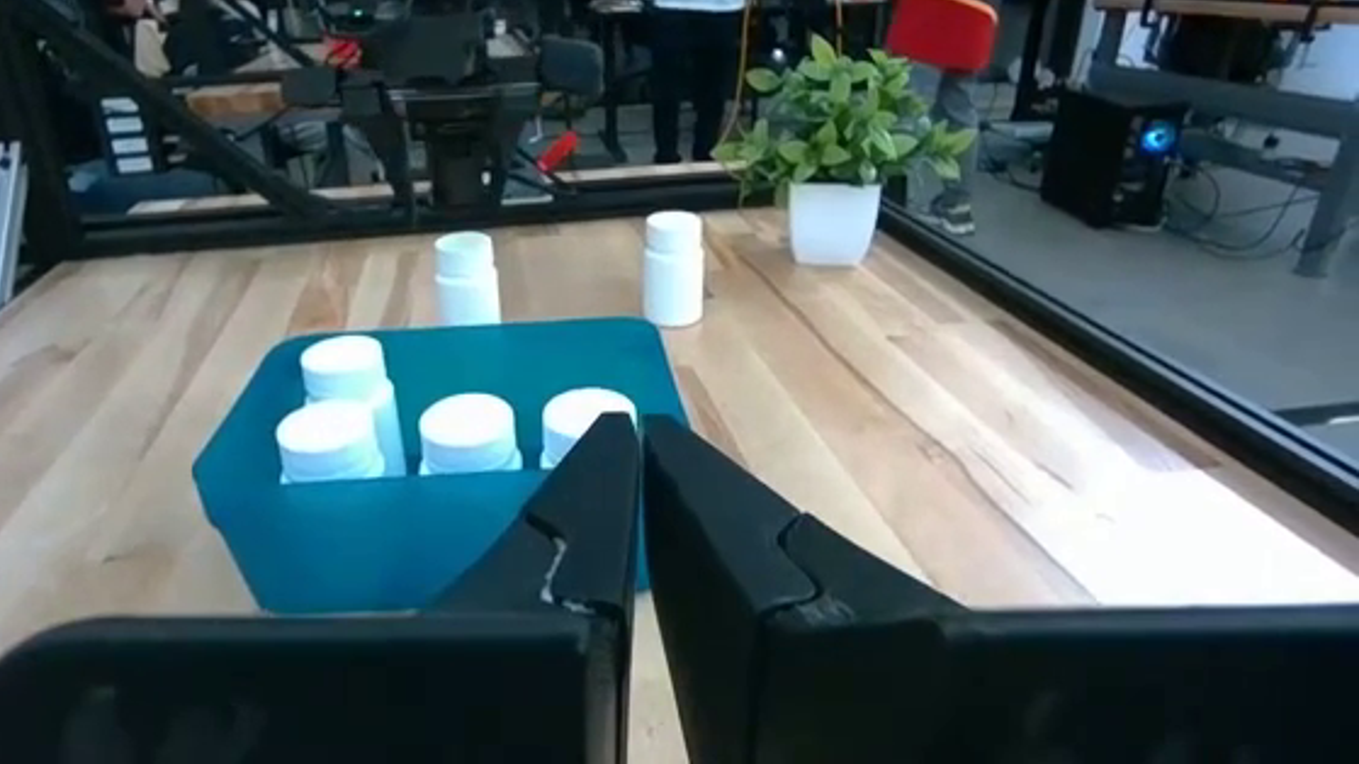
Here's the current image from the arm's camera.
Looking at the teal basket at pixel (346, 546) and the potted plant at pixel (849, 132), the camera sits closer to the teal basket.
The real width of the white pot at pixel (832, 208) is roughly 6.3 centimetres.
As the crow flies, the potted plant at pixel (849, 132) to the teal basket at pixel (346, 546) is 45.3 centimetres.
